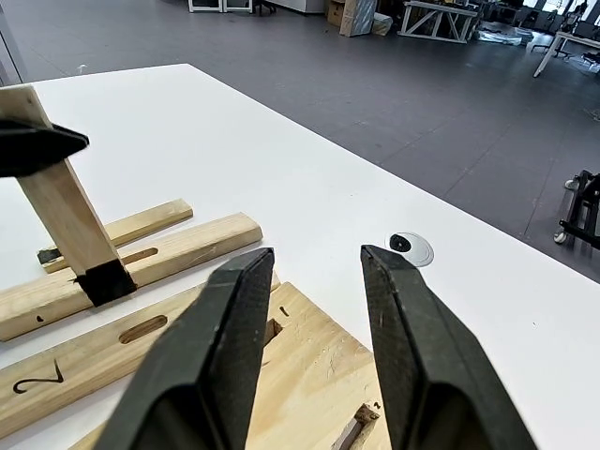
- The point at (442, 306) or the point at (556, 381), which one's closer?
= point at (442, 306)
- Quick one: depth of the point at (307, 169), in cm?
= 44
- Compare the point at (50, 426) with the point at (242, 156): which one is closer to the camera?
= point at (50, 426)
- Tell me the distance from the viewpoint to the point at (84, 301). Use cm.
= 23
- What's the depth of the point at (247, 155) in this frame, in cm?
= 44
